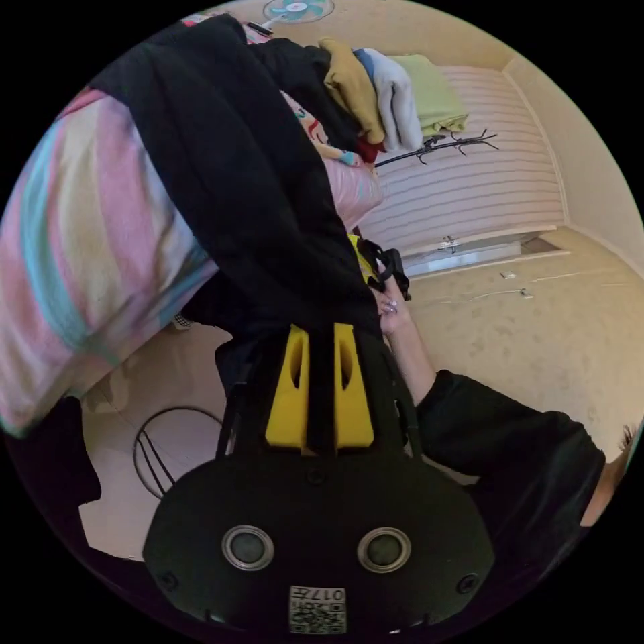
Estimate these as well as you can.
lens-to-point column 227, row 465 distance: 1.8 inches
viewer distance to point column 340, row 492: 1.6 inches
range to point column 390, row 468: 1.9 inches
